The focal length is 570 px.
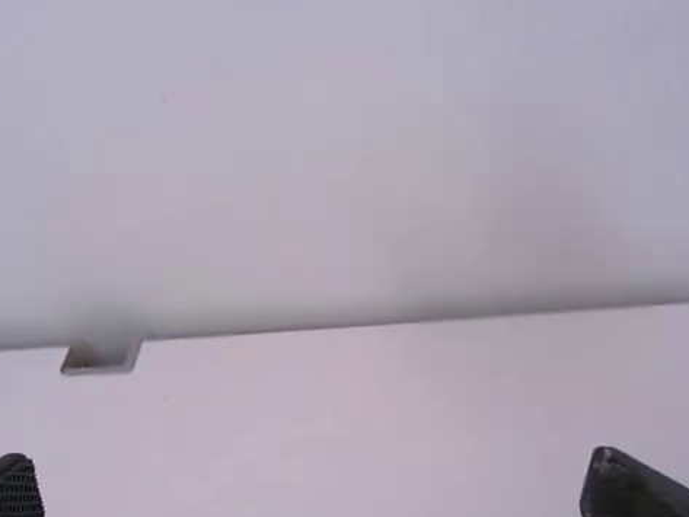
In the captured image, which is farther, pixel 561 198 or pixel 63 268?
pixel 63 268

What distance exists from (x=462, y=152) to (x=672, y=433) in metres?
0.217

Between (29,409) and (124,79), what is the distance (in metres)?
0.266

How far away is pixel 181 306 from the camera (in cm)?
46.8

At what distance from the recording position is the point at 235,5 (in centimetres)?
31.7

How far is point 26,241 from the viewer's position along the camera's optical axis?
425 millimetres

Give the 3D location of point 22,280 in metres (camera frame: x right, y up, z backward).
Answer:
(-0.266, -0.018, -0.452)

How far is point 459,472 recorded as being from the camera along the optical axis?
35.6 centimetres

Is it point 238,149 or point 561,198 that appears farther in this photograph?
point 561,198

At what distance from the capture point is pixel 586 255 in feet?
1.412

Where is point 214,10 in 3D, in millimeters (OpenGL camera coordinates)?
(-73, 139, -319)

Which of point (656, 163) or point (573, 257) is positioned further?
point (573, 257)

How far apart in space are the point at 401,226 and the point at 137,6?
0.220 m

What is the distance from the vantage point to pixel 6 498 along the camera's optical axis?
3.20 inches

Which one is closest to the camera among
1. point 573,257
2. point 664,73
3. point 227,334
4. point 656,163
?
point 664,73

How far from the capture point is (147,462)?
0.381m

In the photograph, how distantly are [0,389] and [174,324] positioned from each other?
0.487 feet

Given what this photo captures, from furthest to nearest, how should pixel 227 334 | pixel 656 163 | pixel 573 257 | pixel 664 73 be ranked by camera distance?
pixel 227 334, pixel 573 257, pixel 656 163, pixel 664 73

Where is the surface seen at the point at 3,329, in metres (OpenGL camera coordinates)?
(-0.307, -0.064, -0.490)

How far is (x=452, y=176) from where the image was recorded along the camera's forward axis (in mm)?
387

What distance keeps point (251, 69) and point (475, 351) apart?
0.250m

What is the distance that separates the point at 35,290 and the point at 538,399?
1.312 ft

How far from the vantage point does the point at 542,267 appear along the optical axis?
0.438m
